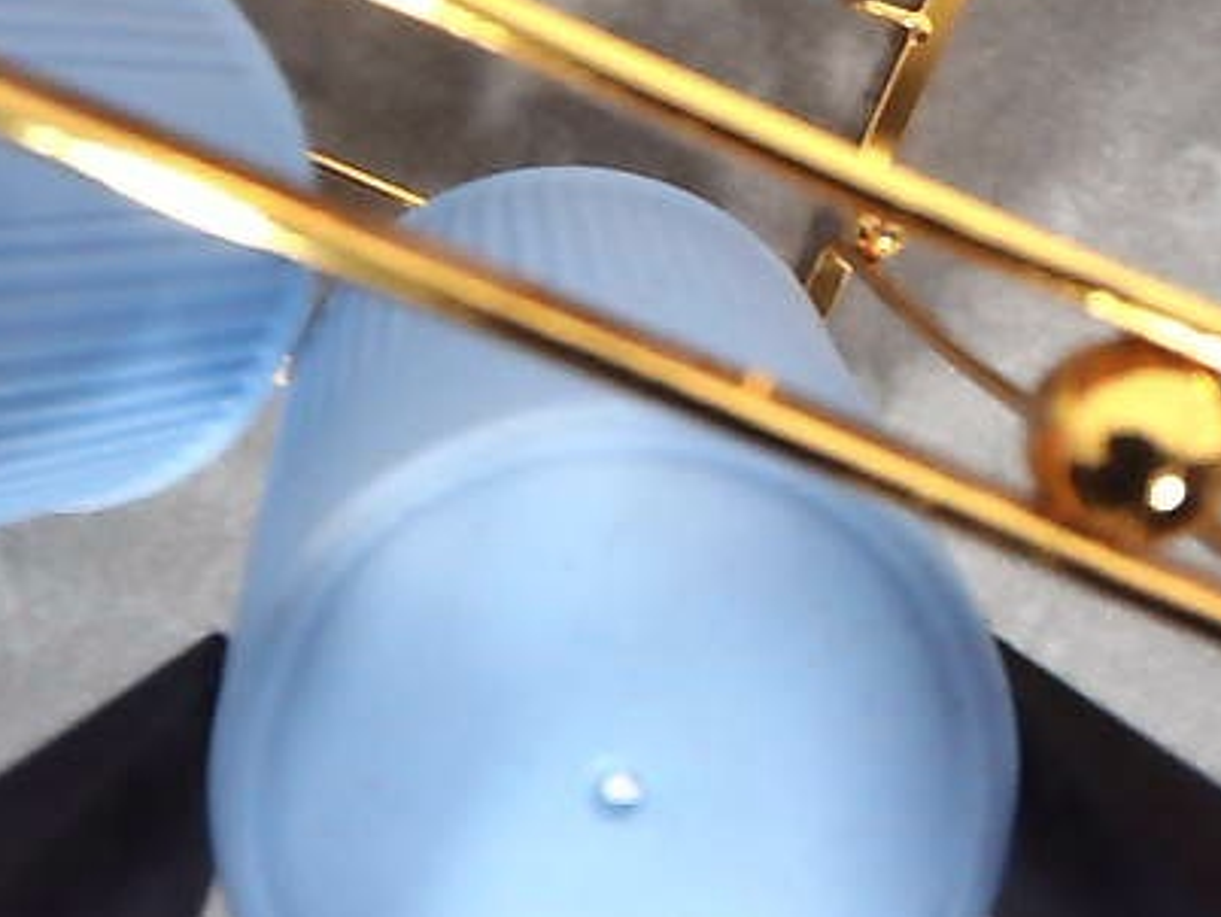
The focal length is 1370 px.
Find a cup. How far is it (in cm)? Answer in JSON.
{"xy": [615, 760], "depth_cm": 9.0}
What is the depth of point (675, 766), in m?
0.090
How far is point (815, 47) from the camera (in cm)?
21.7
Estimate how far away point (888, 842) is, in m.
0.093
